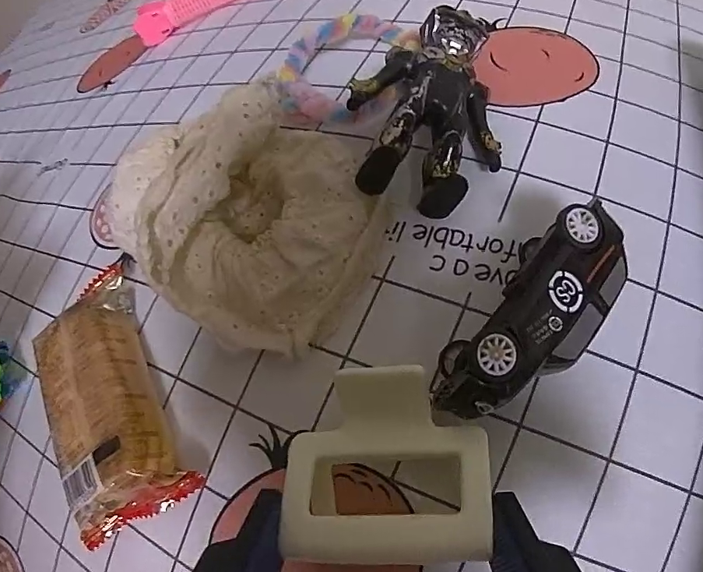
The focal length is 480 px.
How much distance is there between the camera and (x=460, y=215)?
0.543 ft

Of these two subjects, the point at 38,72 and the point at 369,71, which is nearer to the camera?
the point at 369,71

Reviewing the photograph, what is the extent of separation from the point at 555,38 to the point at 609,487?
0.642 ft

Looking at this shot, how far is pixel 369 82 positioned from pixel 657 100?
0.399 ft

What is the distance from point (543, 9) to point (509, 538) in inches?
9.47

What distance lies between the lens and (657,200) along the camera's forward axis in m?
0.148

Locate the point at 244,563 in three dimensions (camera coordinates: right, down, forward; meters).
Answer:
(-0.021, 0.051, 0.078)

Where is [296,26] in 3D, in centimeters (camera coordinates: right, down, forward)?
(-3.3, -15.0, 24.8)

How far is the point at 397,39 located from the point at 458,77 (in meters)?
0.075

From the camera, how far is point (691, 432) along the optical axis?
0.114 meters

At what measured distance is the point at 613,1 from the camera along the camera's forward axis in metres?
0.200

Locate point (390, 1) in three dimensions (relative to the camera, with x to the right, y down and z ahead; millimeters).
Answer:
(18, -160, 236)

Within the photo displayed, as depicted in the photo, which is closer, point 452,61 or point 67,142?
point 452,61

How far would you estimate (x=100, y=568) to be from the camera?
14.5 cm

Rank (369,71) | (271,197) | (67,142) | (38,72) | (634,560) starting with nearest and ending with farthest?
(634,560) → (271,197) → (369,71) → (67,142) → (38,72)

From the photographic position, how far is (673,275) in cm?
13.5

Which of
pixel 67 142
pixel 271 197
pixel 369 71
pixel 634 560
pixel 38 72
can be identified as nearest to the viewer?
pixel 634 560

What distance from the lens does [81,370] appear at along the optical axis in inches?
6.15

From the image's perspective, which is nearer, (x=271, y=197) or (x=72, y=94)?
(x=271, y=197)

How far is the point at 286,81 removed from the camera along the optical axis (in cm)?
20.3

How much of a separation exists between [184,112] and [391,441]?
0.210 m

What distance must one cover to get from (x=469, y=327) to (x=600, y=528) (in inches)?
2.89

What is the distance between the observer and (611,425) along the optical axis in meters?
0.123
